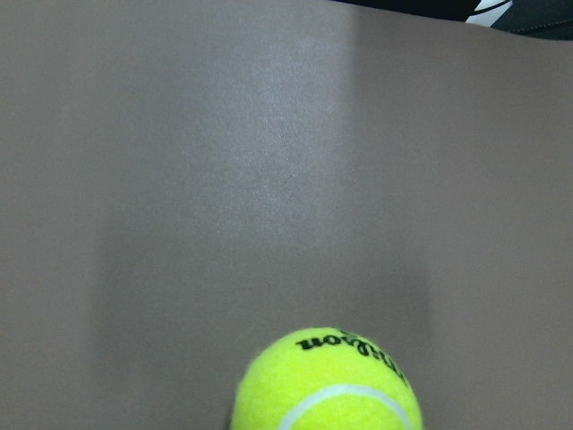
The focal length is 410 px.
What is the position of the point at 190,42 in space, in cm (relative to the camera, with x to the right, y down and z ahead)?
(-5.5, -9.7, 23.4)

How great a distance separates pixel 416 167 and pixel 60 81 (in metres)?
0.198

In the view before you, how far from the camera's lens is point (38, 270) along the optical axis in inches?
7.51

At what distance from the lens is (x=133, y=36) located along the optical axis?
0.230m

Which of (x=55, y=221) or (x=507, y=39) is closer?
(x=55, y=221)

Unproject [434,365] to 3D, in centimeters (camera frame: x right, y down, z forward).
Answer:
(7.3, 7.5, 20.4)

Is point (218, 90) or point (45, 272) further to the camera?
point (218, 90)

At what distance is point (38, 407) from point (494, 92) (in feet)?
0.962

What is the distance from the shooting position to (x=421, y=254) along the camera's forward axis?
219mm

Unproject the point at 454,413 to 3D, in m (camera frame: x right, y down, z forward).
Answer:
(0.081, 0.096, 0.199)

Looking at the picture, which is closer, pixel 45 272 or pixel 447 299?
pixel 45 272

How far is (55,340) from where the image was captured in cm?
18.4

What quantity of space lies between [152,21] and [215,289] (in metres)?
0.156

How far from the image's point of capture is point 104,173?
20.7 cm

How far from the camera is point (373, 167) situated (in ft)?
0.752

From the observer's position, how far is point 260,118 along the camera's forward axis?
22.7 centimetres

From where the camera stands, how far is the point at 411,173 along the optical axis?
0.232 metres

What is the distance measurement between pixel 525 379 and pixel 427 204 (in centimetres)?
10.1

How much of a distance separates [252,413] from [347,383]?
0.031 meters

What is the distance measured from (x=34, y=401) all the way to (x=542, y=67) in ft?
1.103

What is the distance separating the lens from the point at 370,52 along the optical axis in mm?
250

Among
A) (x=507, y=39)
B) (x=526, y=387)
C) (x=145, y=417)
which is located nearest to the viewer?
(x=145, y=417)

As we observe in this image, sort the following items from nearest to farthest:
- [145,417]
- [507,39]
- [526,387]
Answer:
[145,417] → [526,387] → [507,39]
